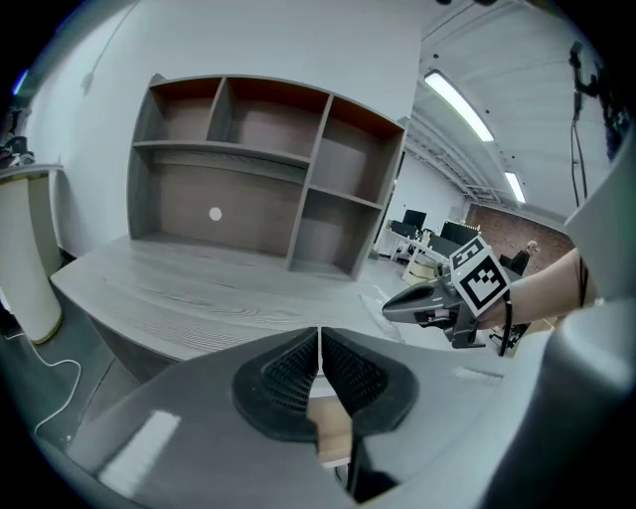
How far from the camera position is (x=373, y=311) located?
0.383 metres

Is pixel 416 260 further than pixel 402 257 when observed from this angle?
No

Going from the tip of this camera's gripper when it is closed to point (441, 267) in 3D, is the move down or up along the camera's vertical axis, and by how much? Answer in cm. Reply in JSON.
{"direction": "up", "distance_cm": 3.1}

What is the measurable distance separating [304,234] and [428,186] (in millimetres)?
4139

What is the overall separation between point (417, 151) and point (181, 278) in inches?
161.17

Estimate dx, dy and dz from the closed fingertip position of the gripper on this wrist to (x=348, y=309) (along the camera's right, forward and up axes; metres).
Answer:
(0.076, 0.260, -0.092)

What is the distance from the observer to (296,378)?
0.243 feet

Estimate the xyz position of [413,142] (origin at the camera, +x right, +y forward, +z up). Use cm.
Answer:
(210.9, 243.4, 239.0)

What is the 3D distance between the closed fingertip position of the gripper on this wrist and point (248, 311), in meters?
0.235

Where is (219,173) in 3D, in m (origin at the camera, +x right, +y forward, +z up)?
(-0.335, 0.430, 0.279)

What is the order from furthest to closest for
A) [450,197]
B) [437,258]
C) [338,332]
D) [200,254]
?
1. [450,197]
2. [437,258]
3. [200,254]
4. [338,332]

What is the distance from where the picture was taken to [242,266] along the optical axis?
1.407 ft

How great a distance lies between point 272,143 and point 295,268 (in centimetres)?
43.6

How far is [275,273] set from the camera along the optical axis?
0.445m

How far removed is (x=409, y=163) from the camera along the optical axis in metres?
2.815

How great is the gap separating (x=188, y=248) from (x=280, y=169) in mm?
418

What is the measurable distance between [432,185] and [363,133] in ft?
13.272

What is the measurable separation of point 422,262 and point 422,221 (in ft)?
2.569

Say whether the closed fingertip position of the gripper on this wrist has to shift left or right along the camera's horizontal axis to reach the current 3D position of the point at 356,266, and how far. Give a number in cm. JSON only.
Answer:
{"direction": "right", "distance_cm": 14.4}

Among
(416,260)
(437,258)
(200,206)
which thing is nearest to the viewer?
(200,206)

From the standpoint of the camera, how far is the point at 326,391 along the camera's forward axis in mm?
227

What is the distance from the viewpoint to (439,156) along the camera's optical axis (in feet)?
8.040

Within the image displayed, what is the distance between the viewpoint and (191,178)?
415mm

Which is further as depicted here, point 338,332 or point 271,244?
point 271,244

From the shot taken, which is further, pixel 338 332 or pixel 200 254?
pixel 200 254

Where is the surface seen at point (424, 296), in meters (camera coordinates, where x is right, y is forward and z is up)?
(0.179, 0.209, -0.071)

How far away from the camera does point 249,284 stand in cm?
36.2
